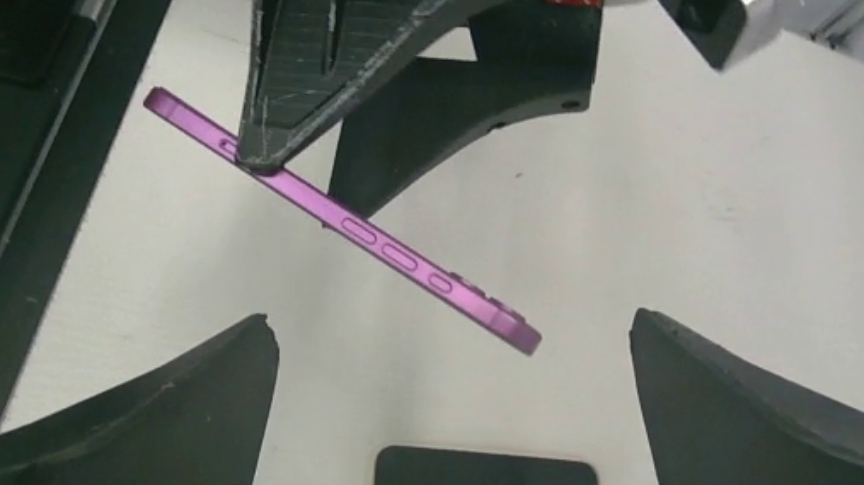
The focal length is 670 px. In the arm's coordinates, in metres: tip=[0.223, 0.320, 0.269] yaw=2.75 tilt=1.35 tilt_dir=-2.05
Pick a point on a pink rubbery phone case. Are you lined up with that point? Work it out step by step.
Pink rubbery phone case: at (432, 278)
Where the gripper would land if lowered vertically: (290, 475)
Error right in the image ≈ 0.006 m
Error up in the image ≈ 0.027 m
Image right, in the arm's axes = (cos(yaw), sin(yaw)) = (cos(2.75), sin(2.75)) = (-0.924, 0.382)
Image up, in the arm's axes = (-sin(yaw), cos(yaw)) = (-0.382, -0.924)
Move = error right × image right + error up × image up = 0.006 × (-0.924, 0.382) + 0.027 × (-0.382, -0.924) = (-0.016, -0.023) m
New position = tip + move = (0.223, 0.320) + (-0.016, -0.023) = (0.207, 0.297) m
Distance to move = √((-0.016)² + (-0.023)²) = 0.028 m
Lined up (within 0.02 m)? 0.028 ≥ 0.02, so no
